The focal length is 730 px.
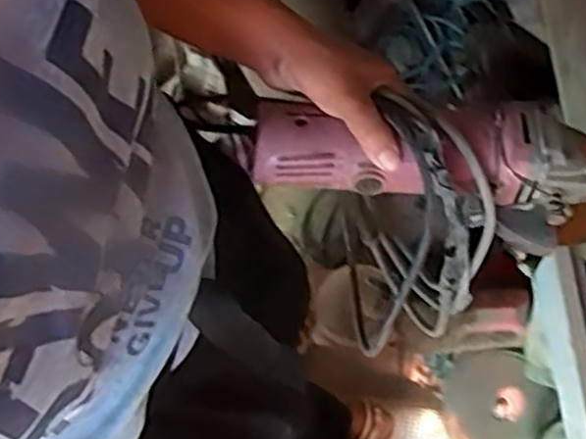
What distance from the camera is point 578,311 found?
2.142 ft

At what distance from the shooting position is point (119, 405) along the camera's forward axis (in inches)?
17.80

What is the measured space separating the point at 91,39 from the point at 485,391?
111.0 centimetres

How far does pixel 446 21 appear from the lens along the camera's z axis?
1.447 metres

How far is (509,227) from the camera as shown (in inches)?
21.35

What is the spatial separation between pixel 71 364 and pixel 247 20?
0.258 m

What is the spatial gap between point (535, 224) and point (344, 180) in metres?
0.153

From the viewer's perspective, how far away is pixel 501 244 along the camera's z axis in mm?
1113

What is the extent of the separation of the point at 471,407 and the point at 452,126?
877mm

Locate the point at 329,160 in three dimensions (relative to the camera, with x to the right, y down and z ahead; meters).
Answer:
(0.027, -0.041, 0.505)

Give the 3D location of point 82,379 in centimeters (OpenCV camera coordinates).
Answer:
(-8.8, 6.9, 34.4)

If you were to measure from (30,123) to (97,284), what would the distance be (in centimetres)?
8.5

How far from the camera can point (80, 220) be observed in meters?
0.315

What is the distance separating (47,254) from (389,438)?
1.063 m

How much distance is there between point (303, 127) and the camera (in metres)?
0.510

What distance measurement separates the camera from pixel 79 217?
0.314 meters

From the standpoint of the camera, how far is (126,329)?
0.415 metres

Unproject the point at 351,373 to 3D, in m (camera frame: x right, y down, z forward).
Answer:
(0.114, 0.281, 1.343)
